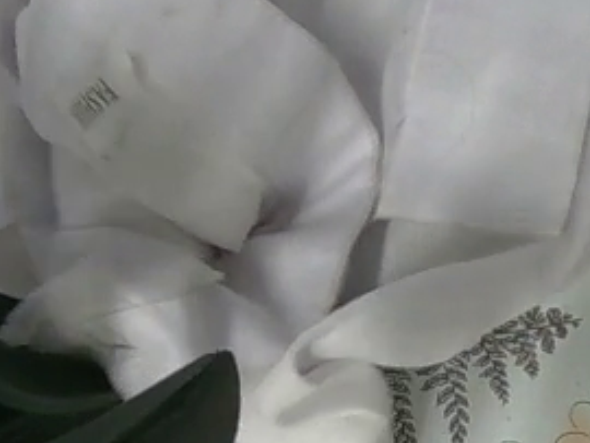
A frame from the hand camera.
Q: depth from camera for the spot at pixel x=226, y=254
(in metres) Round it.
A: around 0.25 metres
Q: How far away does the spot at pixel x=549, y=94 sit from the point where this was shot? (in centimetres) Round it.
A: around 24 centimetres
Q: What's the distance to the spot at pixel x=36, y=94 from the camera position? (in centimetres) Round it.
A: around 22 centimetres
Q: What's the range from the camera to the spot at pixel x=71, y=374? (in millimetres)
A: around 212 millimetres
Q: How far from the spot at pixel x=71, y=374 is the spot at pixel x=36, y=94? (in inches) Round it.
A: around 3 inches
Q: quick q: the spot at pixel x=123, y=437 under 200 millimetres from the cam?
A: yes
